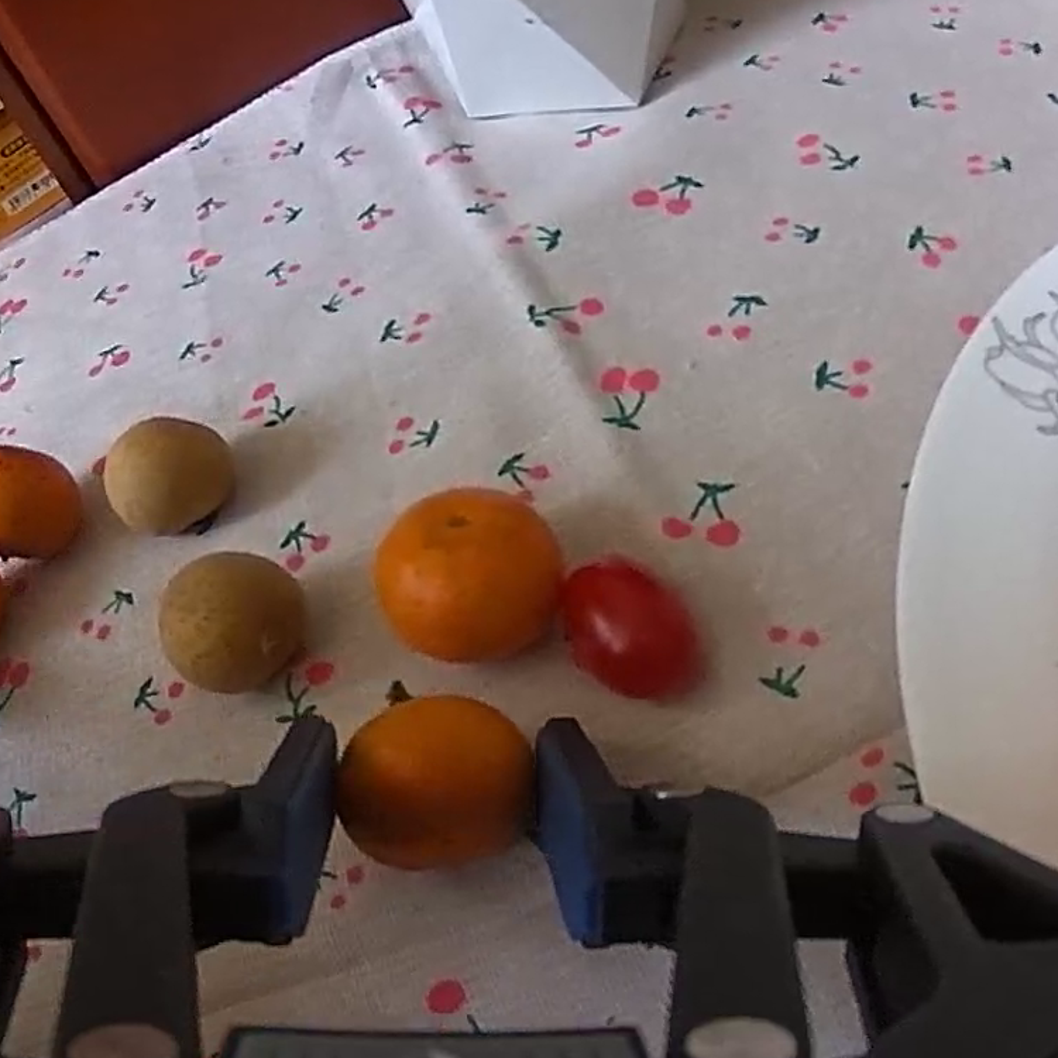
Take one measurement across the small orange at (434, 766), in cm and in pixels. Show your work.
Physical size ≈ 2.3 cm
Opposite edges: (434, 696), (434, 869)
Size in pixels = 869 − 696 = 173 px
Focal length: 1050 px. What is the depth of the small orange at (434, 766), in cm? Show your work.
Distance = focal length × physical size / size in pixels = 1050 × 2.3 / 173 = 14.0 cm
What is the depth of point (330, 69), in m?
0.35
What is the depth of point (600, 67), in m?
0.27
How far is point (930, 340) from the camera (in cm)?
19.5
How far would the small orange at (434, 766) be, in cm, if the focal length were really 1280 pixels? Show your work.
Distance = focal length × physical size / size in pixels = 1280 × 2.3 / 173 = 17.0 cm
